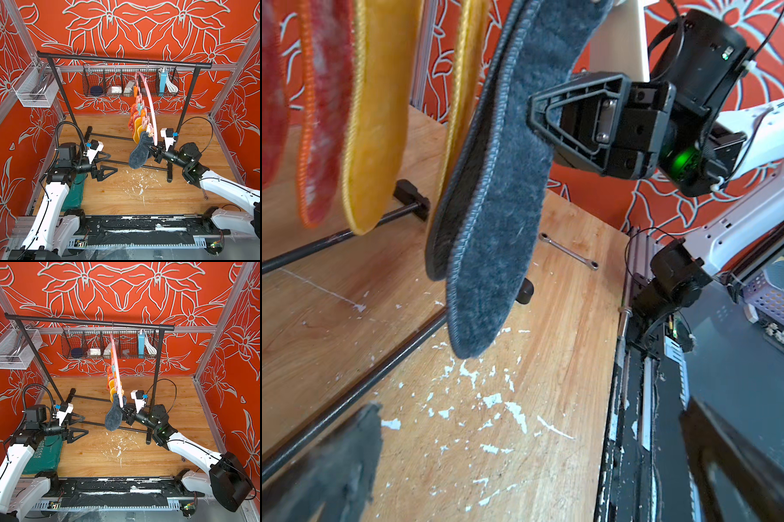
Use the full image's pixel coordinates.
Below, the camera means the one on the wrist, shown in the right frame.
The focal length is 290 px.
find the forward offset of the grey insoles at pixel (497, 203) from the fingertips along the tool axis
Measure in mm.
About 124 mm.
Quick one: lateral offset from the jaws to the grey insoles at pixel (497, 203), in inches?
Left 0.6 in.
